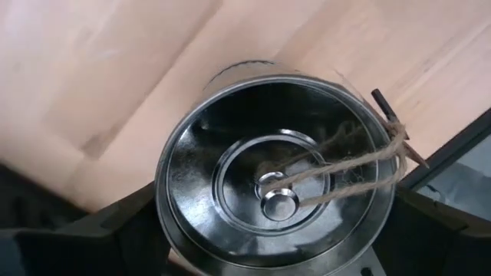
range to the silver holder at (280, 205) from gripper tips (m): 0.033
